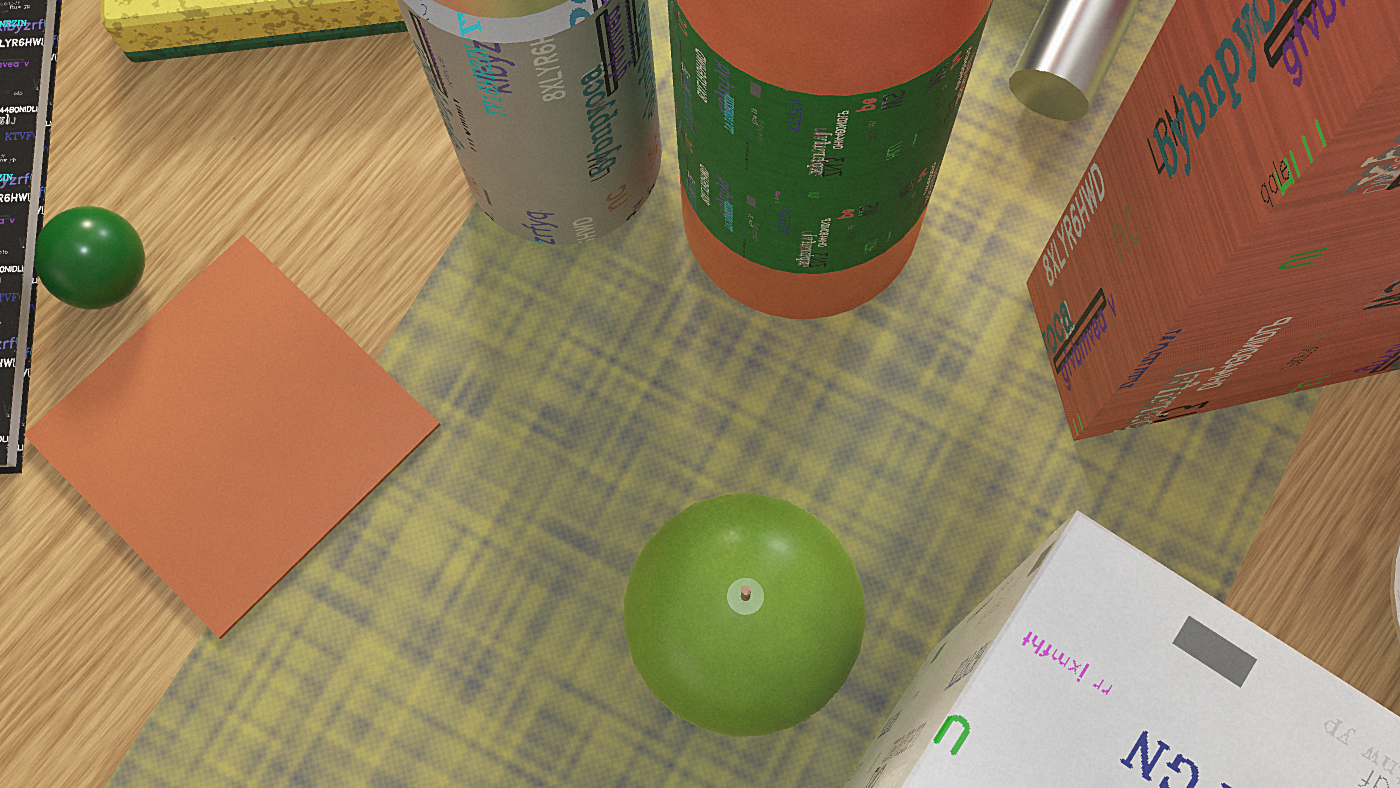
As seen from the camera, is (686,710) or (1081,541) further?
(686,710)

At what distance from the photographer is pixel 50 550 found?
469 millimetres

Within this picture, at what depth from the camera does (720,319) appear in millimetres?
485

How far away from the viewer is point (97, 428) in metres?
0.476

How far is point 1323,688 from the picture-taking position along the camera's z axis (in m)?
0.257

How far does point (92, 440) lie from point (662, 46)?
0.218 meters

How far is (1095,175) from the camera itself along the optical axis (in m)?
0.398

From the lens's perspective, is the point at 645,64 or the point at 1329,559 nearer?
the point at 645,64

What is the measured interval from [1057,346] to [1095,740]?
227 mm

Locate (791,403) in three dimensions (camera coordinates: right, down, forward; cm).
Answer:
(2.8, 0.3, 47.7)

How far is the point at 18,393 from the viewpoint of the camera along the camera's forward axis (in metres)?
0.480

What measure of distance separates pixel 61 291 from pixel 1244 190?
33.9 cm

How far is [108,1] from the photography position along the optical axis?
492mm

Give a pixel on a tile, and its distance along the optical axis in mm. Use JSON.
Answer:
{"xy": [231, 434], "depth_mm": 474}

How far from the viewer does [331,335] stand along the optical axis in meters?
0.483

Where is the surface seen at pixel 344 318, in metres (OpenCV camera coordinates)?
(-0.111, -0.024, 0.489)

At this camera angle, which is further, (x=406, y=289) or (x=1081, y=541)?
(x=406, y=289)

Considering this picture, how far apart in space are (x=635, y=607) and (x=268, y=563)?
12.1 cm
